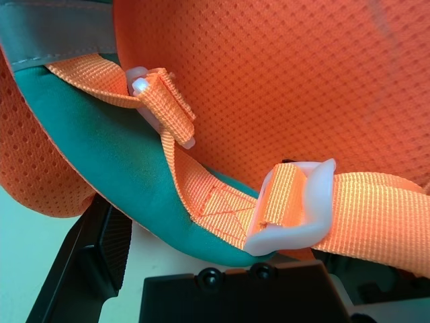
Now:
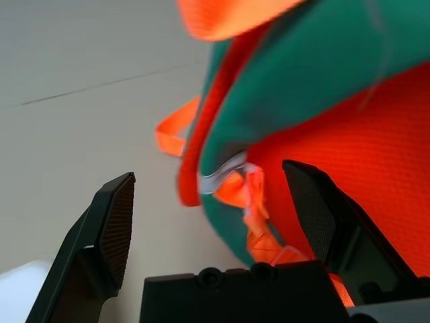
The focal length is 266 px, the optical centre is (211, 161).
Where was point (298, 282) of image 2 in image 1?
on the gripper
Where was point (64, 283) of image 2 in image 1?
on the gripper
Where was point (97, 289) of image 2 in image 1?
on the gripper
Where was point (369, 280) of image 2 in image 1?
on the gripper
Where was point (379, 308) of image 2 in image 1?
on the gripper
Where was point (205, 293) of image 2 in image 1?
on the gripper
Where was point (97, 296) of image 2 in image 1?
on the gripper
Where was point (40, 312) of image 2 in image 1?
on the gripper
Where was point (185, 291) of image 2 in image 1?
on the gripper
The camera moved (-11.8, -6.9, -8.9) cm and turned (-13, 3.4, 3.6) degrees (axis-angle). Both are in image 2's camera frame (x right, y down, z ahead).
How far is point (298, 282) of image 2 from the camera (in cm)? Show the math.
Match in image 1: it moves with the camera, so can't triangulate
Estimated depth ≈ 6.2 cm
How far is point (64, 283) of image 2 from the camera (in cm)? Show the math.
Match in image 1: it moves with the camera, so can't triangulate
Estimated depth ≈ 7.2 cm
